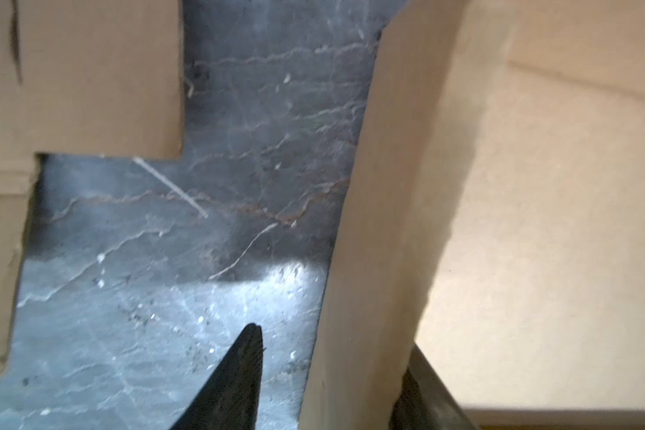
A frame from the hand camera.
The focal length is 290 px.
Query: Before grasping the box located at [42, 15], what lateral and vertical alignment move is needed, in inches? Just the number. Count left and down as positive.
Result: [2.9, -3.5]
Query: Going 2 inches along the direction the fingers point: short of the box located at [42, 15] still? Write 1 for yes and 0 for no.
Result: 0
